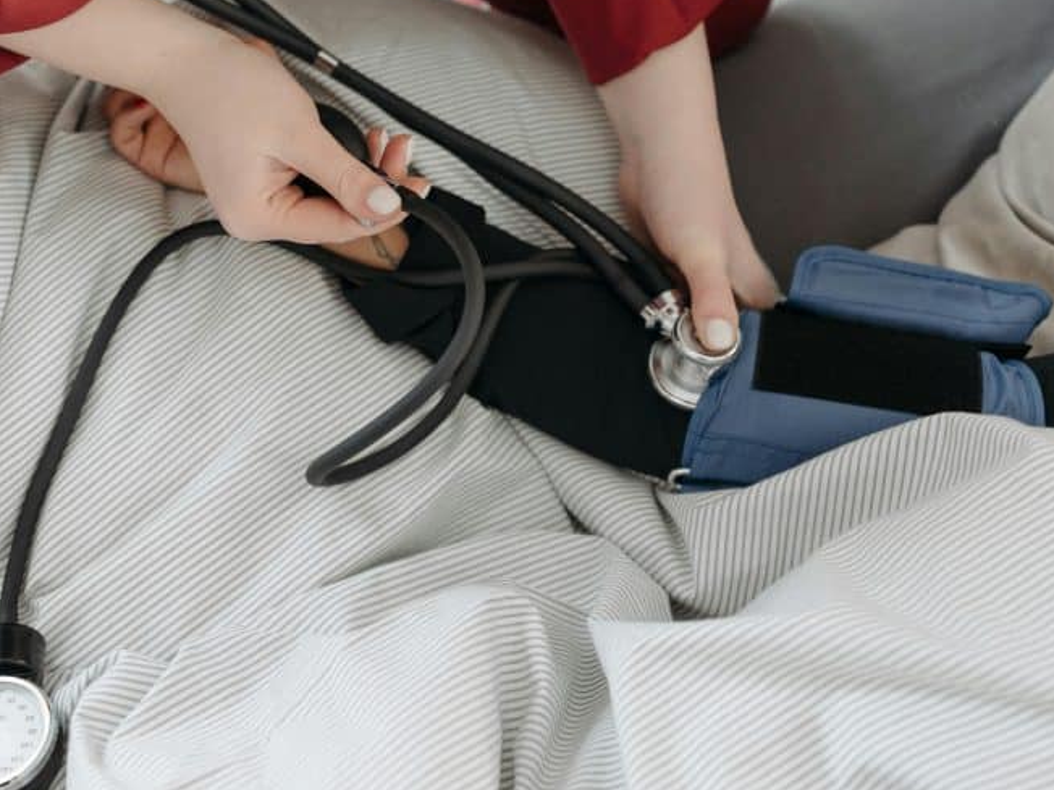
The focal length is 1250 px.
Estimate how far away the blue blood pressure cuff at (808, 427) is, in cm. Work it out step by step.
Opposite edges: (674, 479), (1051, 300)
True size ~ 24.4 cm
Apparent size = sqrt((1051 - 674)**2 + (479 - 300)**2) = 417 px
Depth = focal length * true size / apparent size = 1250 * 24.4 / 417 = 73.1 cm
